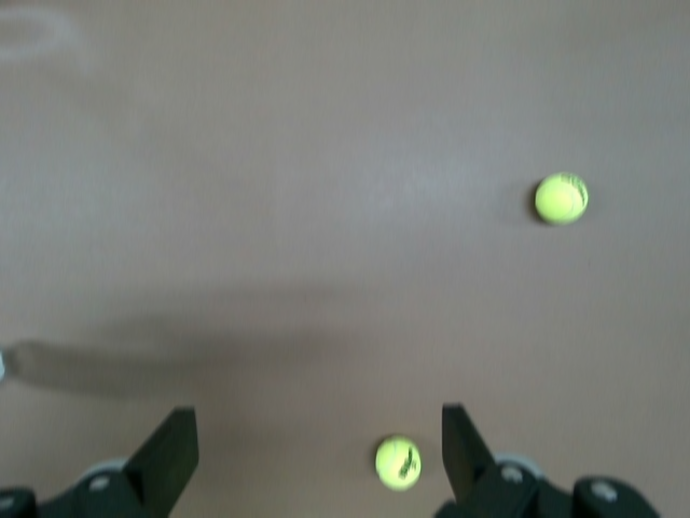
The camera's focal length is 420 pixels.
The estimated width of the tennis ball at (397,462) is 6.8 centimetres.
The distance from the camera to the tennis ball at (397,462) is 60.4 centimetres.
